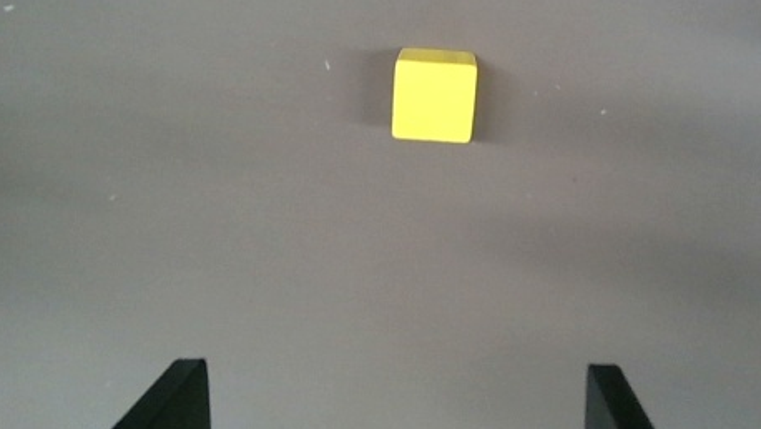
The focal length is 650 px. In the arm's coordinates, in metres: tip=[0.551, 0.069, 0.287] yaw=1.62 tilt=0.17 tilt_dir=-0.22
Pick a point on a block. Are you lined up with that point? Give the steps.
Block: pixel (434, 97)
Spot straight below the gripper: (442, 131)
Offset right in the image ≈ -0.005 m
Offset up in the image ≈ 0.022 m
Image right, in the arm's axes = (cos(yaw), sin(yaw)) = (cos(1.62), sin(1.62)) = (-0.049, 0.999)
Image up, in the arm's axes = (-sin(yaw), cos(yaw)) = (-0.999, -0.049)
Move = offset right × image right + offset up × image up = -0.005 × (-0.049, 0.999) + 0.022 × (-0.999, -0.049) = (-0.022, -0.006) m
Target = tip + move = (0.551, 0.069) + (-0.022, -0.006) = (0.529, 0.063) m
Length of the move = √((-0.022)² + (-0.006)²) = 0.023 m
Lined up (within 0.02 m)? 0.023 ≥ 0.02, so no
